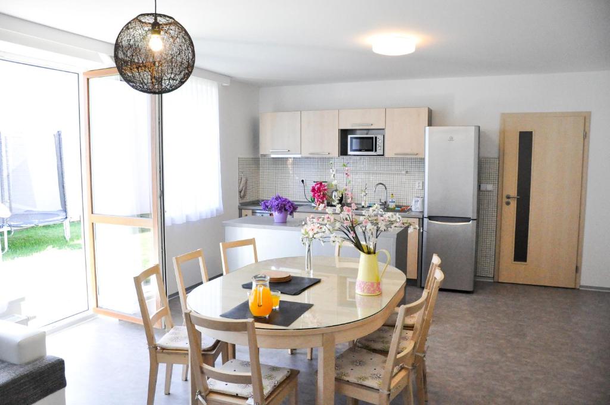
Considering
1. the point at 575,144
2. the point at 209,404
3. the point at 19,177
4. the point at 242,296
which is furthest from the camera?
the point at 19,177

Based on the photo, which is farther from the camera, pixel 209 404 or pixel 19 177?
pixel 19 177

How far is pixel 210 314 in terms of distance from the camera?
7.75 feet

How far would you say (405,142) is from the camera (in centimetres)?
572

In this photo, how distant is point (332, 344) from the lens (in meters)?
2.21

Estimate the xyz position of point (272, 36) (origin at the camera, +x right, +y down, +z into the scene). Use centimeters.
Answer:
(-27, -137, 383)

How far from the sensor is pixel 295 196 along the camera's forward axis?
6.75 metres

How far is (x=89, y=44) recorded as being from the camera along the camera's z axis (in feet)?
13.1

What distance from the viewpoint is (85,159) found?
4.33m

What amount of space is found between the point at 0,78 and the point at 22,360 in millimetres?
6977

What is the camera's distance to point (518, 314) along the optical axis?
4.61 metres

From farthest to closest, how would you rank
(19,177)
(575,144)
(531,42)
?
(19,177), (575,144), (531,42)

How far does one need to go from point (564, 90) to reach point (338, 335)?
468 cm

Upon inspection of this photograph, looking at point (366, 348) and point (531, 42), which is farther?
point (531, 42)

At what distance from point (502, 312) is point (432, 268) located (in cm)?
210

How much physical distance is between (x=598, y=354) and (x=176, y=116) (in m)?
4.51

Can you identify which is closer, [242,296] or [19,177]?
[242,296]

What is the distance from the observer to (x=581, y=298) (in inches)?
204

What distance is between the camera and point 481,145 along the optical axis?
18.9 feet

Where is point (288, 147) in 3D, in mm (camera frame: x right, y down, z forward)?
(-222, -748, 6328)

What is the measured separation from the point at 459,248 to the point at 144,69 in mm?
4177

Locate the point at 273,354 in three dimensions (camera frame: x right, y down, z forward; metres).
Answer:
(-0.25, 1.19, 3.67)

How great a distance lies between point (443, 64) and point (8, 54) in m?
4.11
